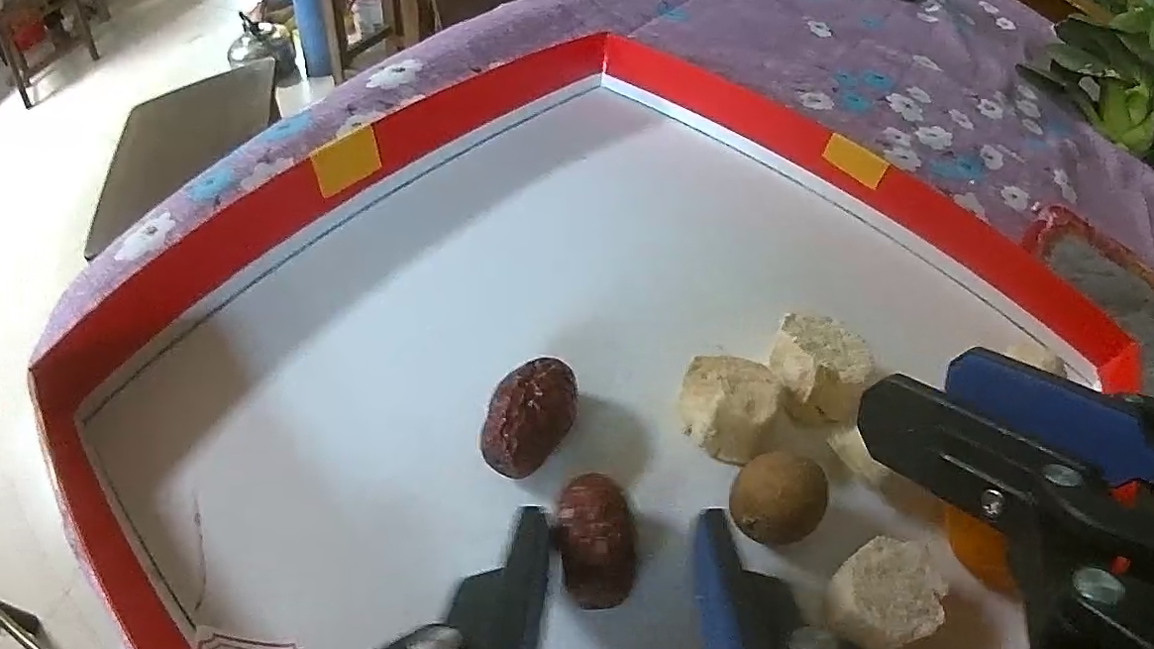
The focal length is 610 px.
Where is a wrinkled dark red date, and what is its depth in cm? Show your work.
Position in the image: (595, 534)
Edge pixels: (592, 473), (599, 609)
Apparent span = sqrt((599 - 592)^2 + (609 - 473)^2) = 136 px
Real span ≈ 2.8 cm
Distance = focal length * real span / apparent span = 610 * 2.8 / 136 = 12.6 cm
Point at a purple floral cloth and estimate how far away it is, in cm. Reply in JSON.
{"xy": [777, 11], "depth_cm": 33.5}
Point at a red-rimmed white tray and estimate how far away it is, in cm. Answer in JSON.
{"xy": [265, 413], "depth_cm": 14.1}
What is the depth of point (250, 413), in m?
0.14
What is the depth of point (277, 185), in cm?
15.9
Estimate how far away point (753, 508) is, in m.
0.12
